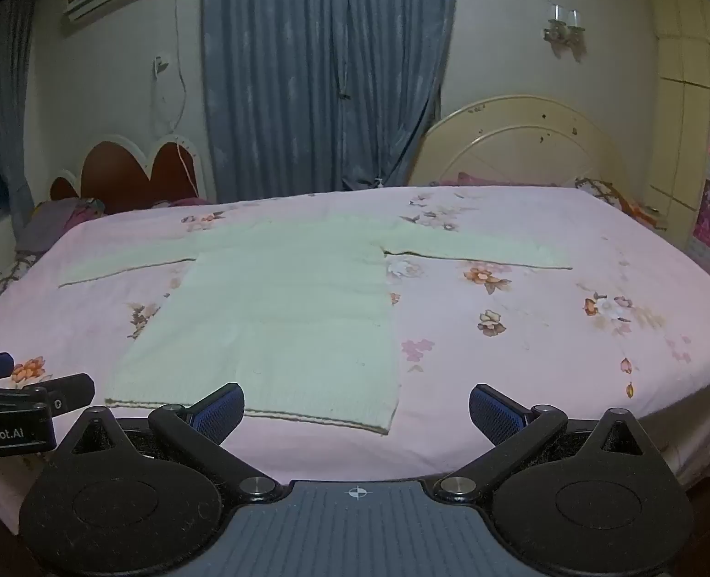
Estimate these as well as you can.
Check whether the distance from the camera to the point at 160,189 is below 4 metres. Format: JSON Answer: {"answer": true}
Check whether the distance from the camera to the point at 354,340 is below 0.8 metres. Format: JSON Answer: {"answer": true}
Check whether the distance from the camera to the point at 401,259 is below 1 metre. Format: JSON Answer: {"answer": true}
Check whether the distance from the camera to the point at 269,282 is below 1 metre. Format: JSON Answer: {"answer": true}
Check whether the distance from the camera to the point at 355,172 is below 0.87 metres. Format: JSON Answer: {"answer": false}
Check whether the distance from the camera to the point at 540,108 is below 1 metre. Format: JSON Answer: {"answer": false}
